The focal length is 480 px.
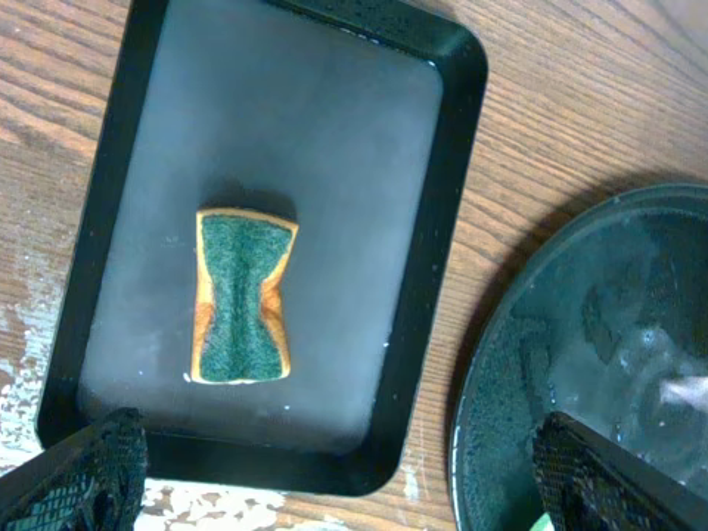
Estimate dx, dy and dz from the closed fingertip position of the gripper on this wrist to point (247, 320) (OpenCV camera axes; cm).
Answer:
(-5.3, -0.5, 15.7)

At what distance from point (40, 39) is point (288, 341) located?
0.210 meters

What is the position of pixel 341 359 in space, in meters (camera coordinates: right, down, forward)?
(-0.008, 0.059, 0.301)

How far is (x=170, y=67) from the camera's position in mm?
261

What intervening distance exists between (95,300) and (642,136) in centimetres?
38.6

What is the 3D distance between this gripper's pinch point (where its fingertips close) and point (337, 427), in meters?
0.218

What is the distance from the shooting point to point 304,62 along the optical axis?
283 millimetres

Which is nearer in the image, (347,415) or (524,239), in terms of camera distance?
(347,415)

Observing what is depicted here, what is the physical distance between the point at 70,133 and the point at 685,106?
0.424 m

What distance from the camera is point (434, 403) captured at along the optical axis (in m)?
0.323

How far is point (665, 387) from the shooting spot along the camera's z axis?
1.225ft

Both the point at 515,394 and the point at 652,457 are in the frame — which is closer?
the point at 515,394

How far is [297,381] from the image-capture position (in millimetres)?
293

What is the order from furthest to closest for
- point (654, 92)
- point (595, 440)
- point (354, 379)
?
point (654, 92), point (354, 379), point (595, 440)

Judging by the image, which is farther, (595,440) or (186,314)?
(186,314)

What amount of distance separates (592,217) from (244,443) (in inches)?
10.83

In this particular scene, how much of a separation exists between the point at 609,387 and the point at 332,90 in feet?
0.954

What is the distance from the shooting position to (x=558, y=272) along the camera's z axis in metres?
0.338

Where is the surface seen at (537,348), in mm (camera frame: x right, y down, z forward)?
(128, 58, 338)

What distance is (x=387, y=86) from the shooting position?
0.978 feet

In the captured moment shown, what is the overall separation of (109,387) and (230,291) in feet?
0.297

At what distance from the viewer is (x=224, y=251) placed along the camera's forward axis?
9.68 inches

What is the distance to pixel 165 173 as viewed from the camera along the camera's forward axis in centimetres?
26.4

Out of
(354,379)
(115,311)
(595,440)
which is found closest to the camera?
(595,440)

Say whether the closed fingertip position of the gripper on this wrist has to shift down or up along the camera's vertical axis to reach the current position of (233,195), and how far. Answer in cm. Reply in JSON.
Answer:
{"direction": "up", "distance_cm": 7.4}

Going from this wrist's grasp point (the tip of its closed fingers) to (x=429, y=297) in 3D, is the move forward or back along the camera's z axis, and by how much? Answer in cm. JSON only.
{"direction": "forward", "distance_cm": 19.1}

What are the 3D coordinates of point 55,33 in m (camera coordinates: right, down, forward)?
(-0.157, -0.122, 0.245)
